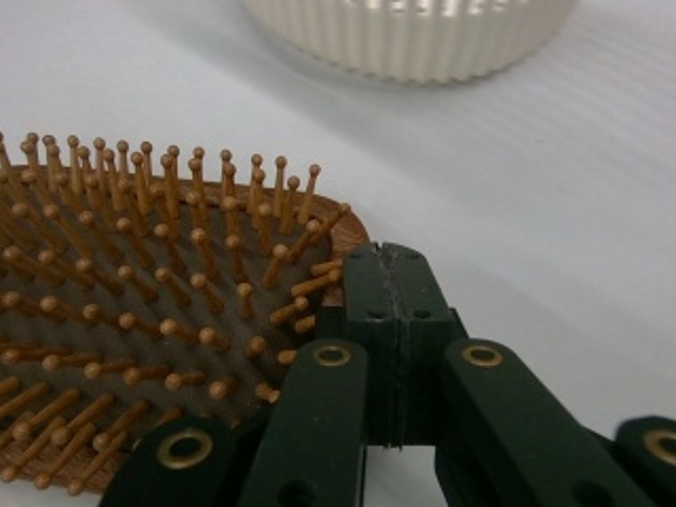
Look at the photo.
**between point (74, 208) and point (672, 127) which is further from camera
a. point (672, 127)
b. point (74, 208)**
a.

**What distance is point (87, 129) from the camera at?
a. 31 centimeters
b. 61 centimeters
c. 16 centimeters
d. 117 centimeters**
c.

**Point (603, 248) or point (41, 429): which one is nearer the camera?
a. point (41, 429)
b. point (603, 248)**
a.

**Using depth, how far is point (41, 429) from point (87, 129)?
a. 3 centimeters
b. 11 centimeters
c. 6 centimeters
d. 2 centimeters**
b.

